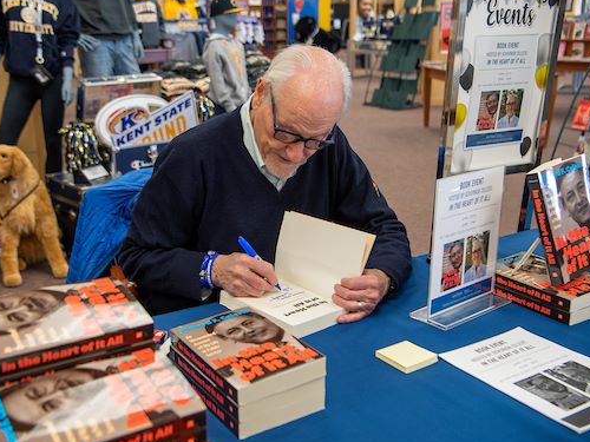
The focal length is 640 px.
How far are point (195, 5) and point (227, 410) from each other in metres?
9.87

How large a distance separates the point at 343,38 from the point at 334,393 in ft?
47.7

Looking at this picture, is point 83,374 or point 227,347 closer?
point 83,374

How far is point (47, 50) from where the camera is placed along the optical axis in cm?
397

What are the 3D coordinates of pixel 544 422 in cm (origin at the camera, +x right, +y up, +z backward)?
(40, -32, -104)

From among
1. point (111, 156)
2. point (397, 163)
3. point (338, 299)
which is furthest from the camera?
point (397, 163)

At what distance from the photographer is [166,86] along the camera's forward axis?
499 cm

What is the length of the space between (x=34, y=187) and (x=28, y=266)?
1.81ft

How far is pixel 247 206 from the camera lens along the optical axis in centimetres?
167

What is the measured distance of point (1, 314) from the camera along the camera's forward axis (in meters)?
0.91

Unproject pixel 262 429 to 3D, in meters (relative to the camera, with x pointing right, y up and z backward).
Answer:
(-0.05, -0.32, -0.98)

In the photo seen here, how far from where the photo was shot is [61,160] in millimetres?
4261

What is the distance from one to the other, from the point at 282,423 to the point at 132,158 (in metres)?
2.36

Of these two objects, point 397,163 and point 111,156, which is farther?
point 397,163

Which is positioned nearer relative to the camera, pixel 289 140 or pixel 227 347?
pixel 227 347

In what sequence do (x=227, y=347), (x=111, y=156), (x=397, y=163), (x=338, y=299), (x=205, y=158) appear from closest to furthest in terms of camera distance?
(x=227, y=347)
(x=338, y=299)
(x=205, y=158)
(x=111, y=156)
(x=397, y=163)

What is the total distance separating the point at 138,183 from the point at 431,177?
12.5 ft

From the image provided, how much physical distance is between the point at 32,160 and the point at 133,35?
1253 mm

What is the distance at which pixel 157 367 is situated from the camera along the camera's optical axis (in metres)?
0.87

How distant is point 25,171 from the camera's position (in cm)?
348

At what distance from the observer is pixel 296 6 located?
1464 centimetres

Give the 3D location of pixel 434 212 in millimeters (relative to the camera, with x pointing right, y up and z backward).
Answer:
(280, 17, -1293)

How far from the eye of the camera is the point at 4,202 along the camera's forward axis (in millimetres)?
3482
